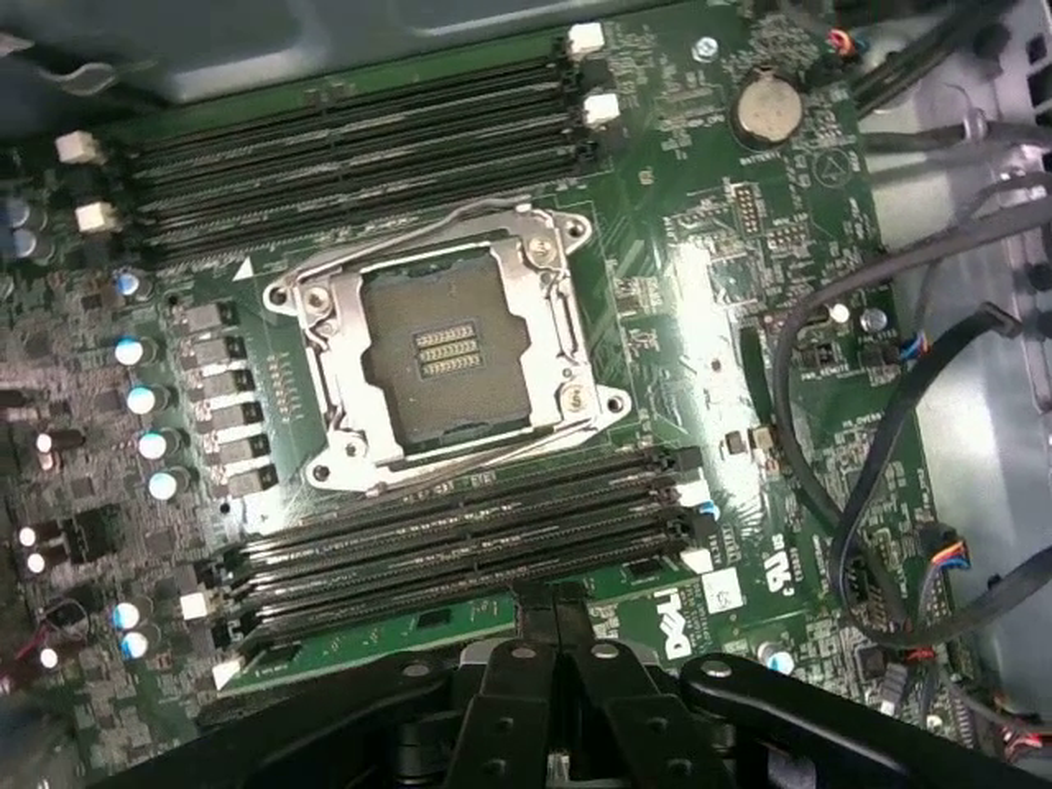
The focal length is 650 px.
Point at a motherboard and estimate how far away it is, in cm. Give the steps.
Location: (378, 346)
Edges: (404, 62), (457, 643)
Span in pixels = sqrt((457 - 404)^2 + (643 - 62)^2) = 583 px
Actual span ≈ 17.3 cm
Depth = focal length * actual span / span in pixels = 650 * 17.3 / 583 = 19.3 cm
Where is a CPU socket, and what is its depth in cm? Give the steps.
Location: (444, 341)
Edges: (313, 377), (577, 315)
Span in pixels = sqrt((577 - 313)^2 + (377 - 315)^2) = 271 px
Actual span ≈ 8.3 cm
Depth = focal length * actual span / span in pixels = 650 * 8.3 / 271 = 19.9 cm
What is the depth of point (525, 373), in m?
0.199
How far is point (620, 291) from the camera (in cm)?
20.4
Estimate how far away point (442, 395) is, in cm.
20.1
